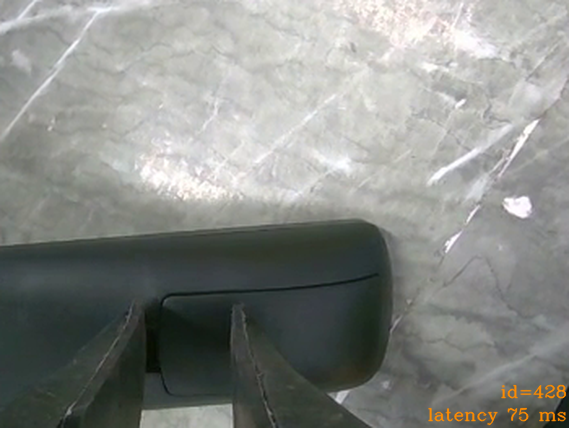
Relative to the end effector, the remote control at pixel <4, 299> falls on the left.
